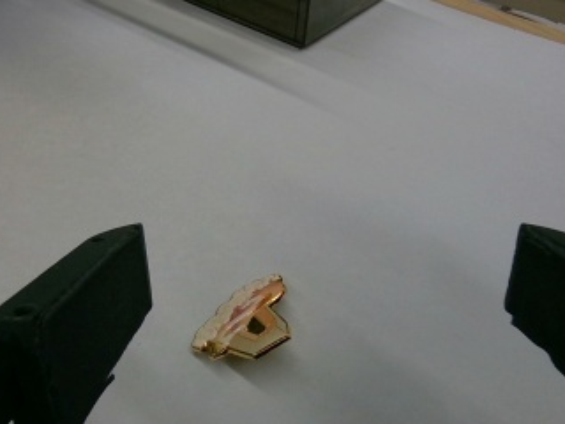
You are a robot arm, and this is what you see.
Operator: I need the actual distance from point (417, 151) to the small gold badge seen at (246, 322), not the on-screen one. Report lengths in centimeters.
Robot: 13.5 centimeters
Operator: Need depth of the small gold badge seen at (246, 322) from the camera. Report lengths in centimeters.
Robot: 12.8 centimeters
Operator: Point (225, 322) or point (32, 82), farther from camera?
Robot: point (32, 82)
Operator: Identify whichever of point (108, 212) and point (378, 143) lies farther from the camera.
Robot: point (378, 143)
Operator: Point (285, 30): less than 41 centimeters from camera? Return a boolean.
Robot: true
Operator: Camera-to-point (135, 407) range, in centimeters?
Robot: 11.6 centimeters
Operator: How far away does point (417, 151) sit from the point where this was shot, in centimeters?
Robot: 20.6 centimeters
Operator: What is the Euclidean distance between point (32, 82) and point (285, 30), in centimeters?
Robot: 16.1 centimeters
